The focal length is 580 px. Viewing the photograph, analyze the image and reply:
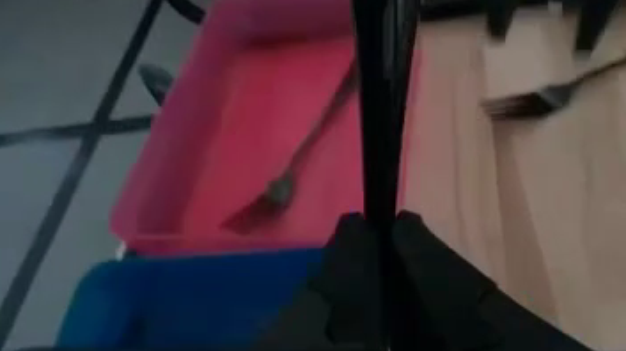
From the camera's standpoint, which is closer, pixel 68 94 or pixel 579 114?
pixel 579 114

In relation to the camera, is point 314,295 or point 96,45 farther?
point 96,45

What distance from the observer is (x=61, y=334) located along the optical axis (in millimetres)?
344

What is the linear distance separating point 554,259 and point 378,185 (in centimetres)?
28.1

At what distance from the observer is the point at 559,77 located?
42.2 cm

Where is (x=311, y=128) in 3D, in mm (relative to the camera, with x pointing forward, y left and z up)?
(472, 1, 39)

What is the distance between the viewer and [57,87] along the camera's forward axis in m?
2.222

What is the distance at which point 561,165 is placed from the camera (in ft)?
1.242

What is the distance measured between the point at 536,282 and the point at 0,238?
1.783m

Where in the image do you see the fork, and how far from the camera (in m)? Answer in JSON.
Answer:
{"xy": [281, 190], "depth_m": 0.436}

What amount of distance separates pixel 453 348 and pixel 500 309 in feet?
0.033

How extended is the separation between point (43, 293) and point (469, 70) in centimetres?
145.4

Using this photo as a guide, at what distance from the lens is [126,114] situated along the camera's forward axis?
6.449 ft

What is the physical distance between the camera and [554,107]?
0.405 meters

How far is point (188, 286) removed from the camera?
1.201 ft

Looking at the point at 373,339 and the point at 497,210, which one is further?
the point at 497,210

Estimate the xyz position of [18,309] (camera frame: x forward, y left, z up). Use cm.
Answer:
(156.3, 77.6, -35.2)

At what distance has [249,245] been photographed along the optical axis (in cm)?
34.8

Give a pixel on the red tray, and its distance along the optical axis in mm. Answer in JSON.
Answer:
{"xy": [211, 160], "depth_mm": 479}
